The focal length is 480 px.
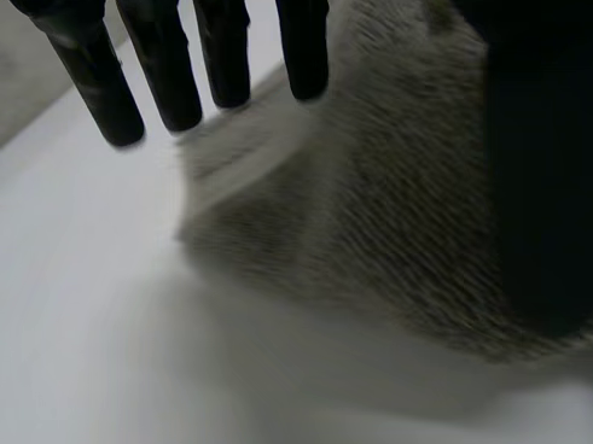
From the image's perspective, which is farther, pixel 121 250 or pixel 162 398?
pixel 121 250

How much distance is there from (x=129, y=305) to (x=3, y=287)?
12.9 centimetres

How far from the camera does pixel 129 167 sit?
39.8cm

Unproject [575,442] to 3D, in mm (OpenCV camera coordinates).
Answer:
(99, 78, 161)

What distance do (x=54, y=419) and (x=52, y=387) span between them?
0.021m

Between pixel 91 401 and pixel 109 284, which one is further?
pixel 109 284

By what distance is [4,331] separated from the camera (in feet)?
0.983

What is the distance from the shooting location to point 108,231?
338 millimetres

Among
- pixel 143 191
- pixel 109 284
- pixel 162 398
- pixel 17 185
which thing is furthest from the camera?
pixel 17 185

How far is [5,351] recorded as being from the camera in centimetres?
28.4

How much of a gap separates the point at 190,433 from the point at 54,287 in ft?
0.542

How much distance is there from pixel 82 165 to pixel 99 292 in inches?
7.35

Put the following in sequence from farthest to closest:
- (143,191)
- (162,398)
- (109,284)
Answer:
1. (143,191)
2. (109,284)
3. (162,398)

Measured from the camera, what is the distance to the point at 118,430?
0.713ft

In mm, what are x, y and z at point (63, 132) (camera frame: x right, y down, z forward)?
(-260, -100, 537)

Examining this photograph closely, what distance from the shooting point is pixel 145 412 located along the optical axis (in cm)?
21.9

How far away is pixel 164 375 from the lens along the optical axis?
230 mm

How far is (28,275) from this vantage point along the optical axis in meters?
0.336

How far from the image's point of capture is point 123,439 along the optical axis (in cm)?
21.3

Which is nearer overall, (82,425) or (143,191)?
(82,425)

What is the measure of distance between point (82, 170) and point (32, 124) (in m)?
0.264

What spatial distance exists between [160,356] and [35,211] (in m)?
0.241

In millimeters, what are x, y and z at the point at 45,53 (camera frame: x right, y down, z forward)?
(-341, -229, 658)
